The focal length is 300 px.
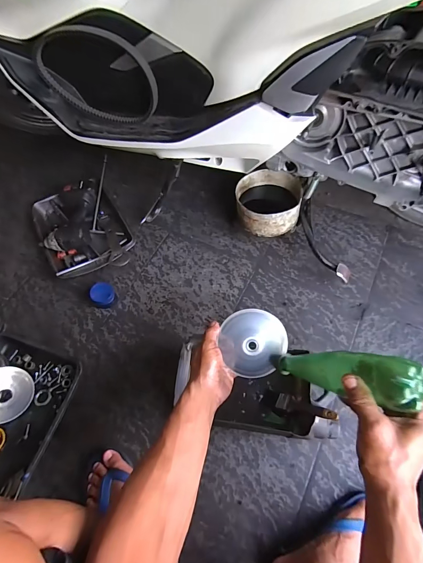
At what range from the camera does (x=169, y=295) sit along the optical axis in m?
0.82

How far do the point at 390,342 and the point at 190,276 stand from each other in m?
0.53

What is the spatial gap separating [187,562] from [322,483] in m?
0.29

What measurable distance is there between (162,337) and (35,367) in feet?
1.05

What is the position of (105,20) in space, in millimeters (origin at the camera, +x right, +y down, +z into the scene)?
(-232, -572, 664)

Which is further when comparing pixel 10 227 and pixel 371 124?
pixel 10 227

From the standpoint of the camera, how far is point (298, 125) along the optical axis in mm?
568

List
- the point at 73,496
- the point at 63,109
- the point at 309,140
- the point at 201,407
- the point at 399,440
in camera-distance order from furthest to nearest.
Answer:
the point at 63,109 > the point at 309,140 > the point at 73,496 > the point at 201,407 > the point at 399,440

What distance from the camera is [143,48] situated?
0.66 metres

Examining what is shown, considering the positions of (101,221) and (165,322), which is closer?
(165,322)

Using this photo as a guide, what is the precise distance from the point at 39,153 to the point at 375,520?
1.32 meters

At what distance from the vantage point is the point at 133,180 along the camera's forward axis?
3.293ft

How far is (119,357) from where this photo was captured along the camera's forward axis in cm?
74.2

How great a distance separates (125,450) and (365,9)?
0.87 m

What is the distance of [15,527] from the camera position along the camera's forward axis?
29.0 centimetres

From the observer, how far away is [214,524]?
22.44 inches

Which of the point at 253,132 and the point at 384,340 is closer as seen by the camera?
the point at 253,132

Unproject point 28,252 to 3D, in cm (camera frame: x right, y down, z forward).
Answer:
(-56.8, -8.9, 91.9)

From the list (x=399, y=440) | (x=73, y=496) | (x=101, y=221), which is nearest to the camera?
(x=399, y=440)

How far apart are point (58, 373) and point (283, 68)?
31.08 inches

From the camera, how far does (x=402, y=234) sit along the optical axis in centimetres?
88.3

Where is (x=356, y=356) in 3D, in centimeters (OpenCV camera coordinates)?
(18.1, 9.4, 37.5)

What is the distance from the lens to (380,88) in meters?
0.56
